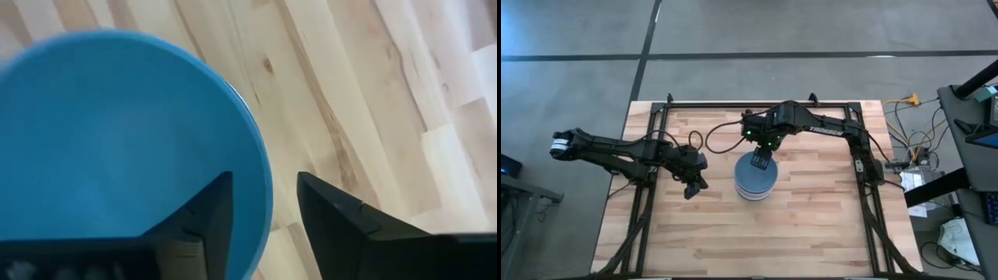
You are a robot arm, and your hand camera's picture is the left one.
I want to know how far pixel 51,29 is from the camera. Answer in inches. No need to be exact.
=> Pixel 51,29 sits about 12 inches away.
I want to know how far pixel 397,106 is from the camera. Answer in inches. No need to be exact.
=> Pixel 397,106 sits about 12 inches away.
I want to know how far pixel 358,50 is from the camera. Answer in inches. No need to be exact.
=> Pixel 358,50 sits about 12 inches away.
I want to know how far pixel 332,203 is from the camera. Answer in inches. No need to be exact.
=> Pixel 332,203 sits about 3 inches away.
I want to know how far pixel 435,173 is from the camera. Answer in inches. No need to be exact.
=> Pixel 435,173 sits about 12 inches away.
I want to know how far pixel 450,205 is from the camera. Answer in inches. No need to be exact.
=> Pixel 450,205 sits about 12 inches away.
